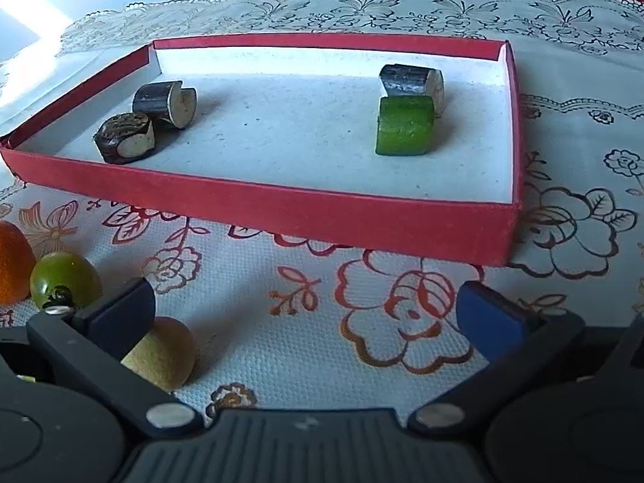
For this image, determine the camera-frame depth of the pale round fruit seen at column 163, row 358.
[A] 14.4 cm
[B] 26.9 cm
[A] 14.4 cm
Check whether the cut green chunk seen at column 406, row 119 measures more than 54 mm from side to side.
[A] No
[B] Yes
[A] No
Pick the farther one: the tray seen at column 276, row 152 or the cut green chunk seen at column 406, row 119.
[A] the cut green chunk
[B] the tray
[B] the tray
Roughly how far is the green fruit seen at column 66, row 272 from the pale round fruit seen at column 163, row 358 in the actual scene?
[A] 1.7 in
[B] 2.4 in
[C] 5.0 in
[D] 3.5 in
[B] 2.4 in
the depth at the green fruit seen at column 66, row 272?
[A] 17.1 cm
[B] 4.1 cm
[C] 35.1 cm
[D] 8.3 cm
[A] 17.1 cm
